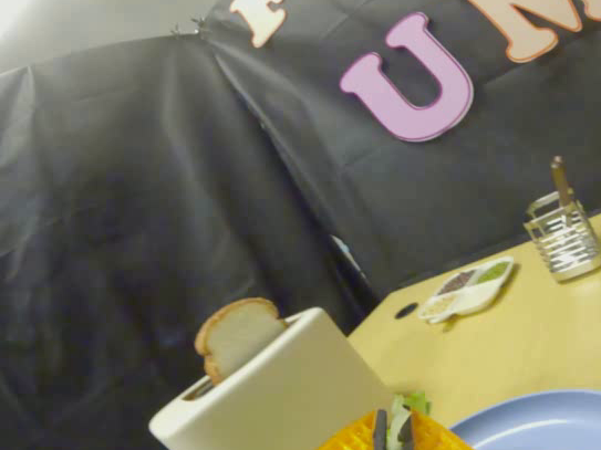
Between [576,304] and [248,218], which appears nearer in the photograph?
[576,304]

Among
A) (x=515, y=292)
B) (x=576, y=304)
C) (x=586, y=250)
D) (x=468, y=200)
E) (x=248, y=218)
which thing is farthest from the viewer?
(x=248, y=218)

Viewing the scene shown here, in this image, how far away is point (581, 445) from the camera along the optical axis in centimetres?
13.8

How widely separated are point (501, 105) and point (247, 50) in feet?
2.84

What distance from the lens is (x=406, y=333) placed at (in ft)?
1.91

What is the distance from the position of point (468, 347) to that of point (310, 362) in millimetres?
229

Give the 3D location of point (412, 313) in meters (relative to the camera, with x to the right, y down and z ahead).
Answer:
(0.214, 0.197, 0.661)

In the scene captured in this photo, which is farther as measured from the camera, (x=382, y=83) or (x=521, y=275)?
(x=382, y=83)

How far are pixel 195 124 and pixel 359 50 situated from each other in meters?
0.54

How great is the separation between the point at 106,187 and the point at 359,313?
0.81 meters

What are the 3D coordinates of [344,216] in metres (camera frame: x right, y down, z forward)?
(0.125, -0.030, 1.033)

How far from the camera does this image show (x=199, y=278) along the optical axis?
0.86 m

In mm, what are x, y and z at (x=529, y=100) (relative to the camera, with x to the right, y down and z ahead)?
(452, -328, 617)

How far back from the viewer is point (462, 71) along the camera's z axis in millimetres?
698

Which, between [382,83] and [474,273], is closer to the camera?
[474,273]

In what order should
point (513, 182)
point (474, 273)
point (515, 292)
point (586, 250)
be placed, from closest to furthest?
point (586, 250) < point (515, 292) < point (474, 273) < point (513, 182)

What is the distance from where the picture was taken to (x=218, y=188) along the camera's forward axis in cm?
99.7

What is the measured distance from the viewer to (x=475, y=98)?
703mm

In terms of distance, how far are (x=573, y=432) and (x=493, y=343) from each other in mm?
222

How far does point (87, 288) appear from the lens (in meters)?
0.74

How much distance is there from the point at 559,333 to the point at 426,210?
0.62 meters

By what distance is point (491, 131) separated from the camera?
704mm

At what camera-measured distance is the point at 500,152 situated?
2.321 feet
